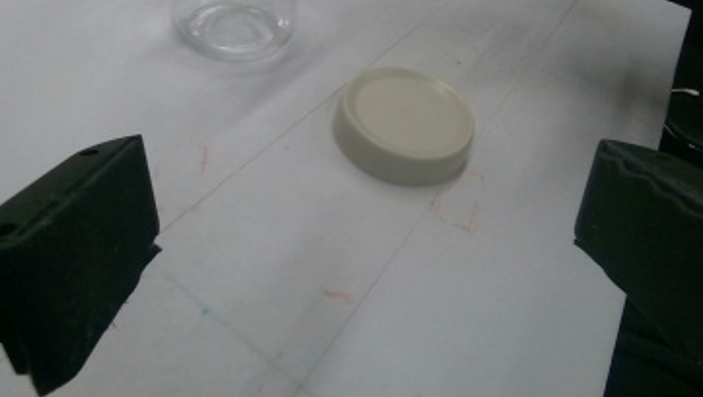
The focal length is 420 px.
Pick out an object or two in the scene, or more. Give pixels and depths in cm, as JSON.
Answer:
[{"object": "lid", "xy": [404, 125], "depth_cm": 24.8}]

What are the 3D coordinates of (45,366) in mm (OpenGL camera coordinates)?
(-44, -24, -59)

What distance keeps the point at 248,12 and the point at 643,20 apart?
0.413 meters

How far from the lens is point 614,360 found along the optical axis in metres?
0.200

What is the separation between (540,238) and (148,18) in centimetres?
29.5

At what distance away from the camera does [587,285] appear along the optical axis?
0.738ft

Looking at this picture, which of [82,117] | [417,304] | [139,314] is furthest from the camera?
[82,117]

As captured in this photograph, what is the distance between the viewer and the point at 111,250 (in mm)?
69

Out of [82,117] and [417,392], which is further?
[82,117]

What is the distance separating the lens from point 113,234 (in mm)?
69

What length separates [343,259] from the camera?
0.206 m

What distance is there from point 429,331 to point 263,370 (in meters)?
0.074

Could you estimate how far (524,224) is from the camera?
242 millimetres

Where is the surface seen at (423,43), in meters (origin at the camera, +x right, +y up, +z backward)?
(0.057, 0.123, -0.333)

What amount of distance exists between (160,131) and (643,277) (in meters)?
0.228

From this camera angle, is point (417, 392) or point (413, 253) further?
point (413, 253)

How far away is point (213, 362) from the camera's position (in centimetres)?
16.6

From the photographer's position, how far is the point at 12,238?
0.180ft
